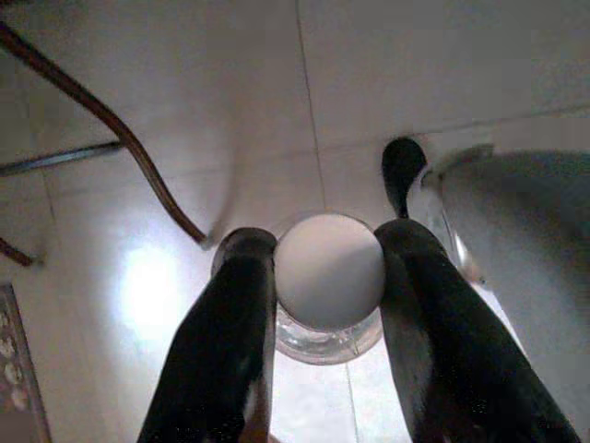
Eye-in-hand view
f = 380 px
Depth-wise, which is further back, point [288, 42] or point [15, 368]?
point [15, 368]
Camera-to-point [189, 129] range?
25.4 inches
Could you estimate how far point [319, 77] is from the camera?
23.5 inches
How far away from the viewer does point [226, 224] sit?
26.3 inches
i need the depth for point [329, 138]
24.3 inches
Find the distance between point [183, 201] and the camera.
26.2 inches
